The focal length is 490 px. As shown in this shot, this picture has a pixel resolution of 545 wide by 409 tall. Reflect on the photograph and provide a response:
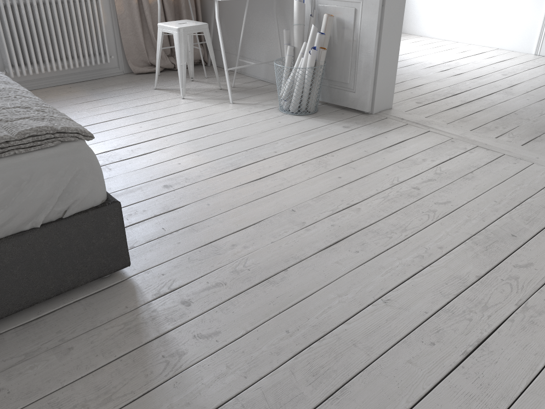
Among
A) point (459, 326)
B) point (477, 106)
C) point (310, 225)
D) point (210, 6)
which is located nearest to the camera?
point (459, 326)

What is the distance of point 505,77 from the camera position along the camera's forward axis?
14.9 ft

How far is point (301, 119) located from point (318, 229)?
1.47 meters

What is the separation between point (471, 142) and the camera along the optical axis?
3.07 meters

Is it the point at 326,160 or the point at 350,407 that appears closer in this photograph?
the point at 350,407

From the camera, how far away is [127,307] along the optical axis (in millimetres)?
1694

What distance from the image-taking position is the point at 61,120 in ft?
5.54

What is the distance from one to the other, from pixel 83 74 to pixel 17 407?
3583 millimetres

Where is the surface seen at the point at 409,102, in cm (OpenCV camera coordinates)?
(108, -80, 381)

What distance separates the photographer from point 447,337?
1.58 metres

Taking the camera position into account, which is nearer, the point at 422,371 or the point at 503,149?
the point at 422,371

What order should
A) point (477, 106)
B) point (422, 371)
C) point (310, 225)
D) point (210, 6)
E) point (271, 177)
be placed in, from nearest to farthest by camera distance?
point (422, 371) < point (310, 225) < point (271, 177) < point (477, 106) < point (210, 6)

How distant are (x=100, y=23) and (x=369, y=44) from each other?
2.36 metres

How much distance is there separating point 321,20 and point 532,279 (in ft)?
7.83

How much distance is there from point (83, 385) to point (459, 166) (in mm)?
2231

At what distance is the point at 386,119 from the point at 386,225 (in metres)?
1.47

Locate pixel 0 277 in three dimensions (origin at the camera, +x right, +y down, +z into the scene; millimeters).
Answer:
(-857, 229, 1532)

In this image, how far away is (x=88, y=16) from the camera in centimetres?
409

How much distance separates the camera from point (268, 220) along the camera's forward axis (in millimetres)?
2224

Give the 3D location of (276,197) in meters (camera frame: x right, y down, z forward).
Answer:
(0.02, -0.03, 2.42)

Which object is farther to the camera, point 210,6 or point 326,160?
point 210,6

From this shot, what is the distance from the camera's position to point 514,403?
1358mm

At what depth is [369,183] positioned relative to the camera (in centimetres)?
255
